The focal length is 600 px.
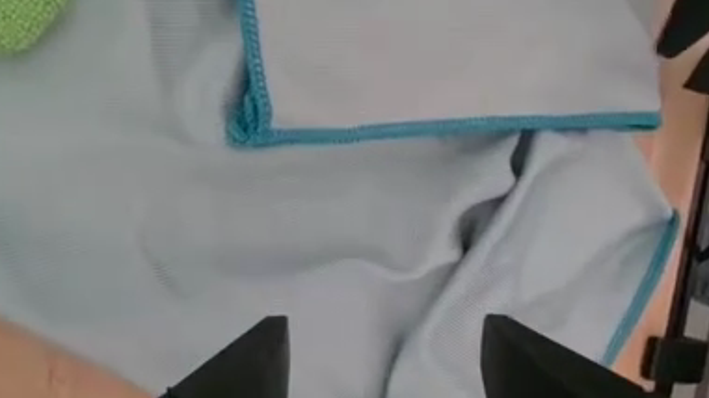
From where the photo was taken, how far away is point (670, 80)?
335mm

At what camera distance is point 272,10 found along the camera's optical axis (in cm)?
20.5

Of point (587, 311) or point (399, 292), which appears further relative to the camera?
point (587, 311)

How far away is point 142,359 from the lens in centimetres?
18.4

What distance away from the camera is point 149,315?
0.186m

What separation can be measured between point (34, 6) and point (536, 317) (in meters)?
0.232

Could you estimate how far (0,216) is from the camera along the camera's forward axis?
0.166 m

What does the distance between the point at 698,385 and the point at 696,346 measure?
29 mm

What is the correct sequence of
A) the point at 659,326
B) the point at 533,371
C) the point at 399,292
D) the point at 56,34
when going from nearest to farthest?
1. the point at 533,371
2. the point at 56,34
3. the point at 399,292
4. the point at 659,326

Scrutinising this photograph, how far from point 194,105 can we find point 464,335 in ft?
0.460

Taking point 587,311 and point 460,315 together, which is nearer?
point 460,315

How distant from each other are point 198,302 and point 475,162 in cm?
12.0

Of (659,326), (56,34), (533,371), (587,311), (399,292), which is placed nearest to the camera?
(533,371)

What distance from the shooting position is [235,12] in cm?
20.2

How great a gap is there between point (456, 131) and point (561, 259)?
91 millimetres

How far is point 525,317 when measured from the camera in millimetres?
271

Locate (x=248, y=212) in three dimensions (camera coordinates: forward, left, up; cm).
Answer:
(20.6, 3.7, -0.5)

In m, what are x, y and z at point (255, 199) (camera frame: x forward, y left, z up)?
(0.207, 0.034, -0.001)

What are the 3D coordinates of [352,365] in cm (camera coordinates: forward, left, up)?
(22.9, 0.1, -6.5)

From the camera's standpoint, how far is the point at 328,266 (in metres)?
0.220

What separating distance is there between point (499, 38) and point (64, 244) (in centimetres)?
17.7

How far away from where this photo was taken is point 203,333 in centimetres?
19.5

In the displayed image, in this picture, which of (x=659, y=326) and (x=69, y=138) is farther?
(x=659, y=326)
